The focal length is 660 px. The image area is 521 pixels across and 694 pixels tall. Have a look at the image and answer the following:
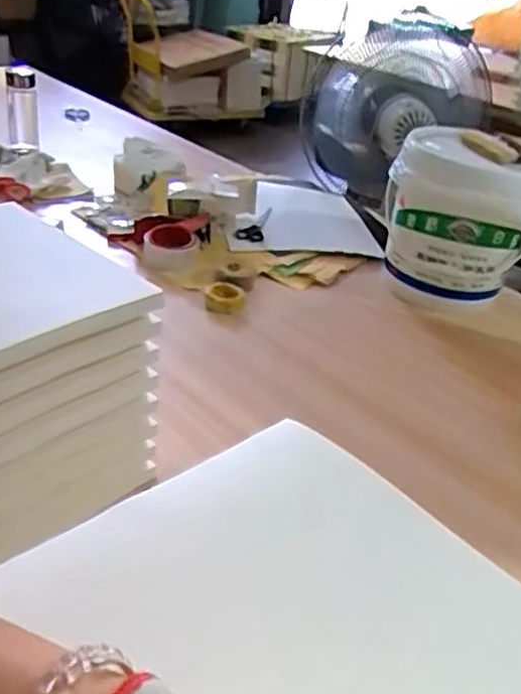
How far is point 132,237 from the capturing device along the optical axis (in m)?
1.214

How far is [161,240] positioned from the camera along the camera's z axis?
120.7 cm

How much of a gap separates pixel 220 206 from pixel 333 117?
126.9 cm

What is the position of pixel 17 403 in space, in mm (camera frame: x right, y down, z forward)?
(-207, 48, 557)

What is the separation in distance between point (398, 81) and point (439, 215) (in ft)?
4.251

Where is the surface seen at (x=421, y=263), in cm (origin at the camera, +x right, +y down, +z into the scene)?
(26.9, -13.9, 113.0)

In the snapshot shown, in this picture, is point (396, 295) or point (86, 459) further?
point (396, 295)

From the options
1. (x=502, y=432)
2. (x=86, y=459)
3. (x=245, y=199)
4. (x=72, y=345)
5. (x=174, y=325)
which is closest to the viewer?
(x=72, y=345)

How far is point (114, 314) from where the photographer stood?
59.7cm

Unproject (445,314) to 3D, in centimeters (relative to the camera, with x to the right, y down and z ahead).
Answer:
(30.6, -5.3, 111.6)

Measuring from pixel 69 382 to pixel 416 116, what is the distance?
1.874m

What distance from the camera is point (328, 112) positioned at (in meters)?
2.339

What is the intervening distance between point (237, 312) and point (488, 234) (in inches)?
16.34

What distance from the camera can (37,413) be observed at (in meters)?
0.582

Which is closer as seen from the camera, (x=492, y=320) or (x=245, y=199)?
(x=492, y=320)

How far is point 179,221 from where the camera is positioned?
1.194 m

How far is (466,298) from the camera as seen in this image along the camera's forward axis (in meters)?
1.150

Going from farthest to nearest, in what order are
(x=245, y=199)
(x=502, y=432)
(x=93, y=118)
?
(x=93, y=118), (x=245, y=199), (x=502, y=432)

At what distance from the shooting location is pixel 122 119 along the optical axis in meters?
1.839

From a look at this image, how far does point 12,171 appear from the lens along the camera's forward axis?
1.377 m

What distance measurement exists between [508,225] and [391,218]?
20.9 centimetres

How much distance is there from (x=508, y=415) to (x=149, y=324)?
21.24 inches
